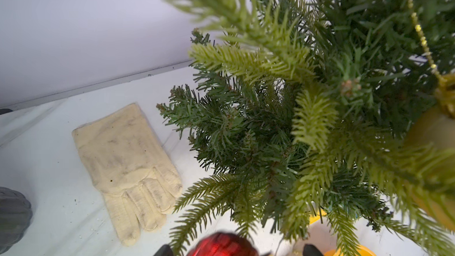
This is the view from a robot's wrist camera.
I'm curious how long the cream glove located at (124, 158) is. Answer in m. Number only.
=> 0.246
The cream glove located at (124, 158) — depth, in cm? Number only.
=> 38.7
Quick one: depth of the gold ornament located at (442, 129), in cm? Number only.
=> 7.3
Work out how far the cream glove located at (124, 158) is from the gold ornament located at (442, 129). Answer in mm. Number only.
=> 440
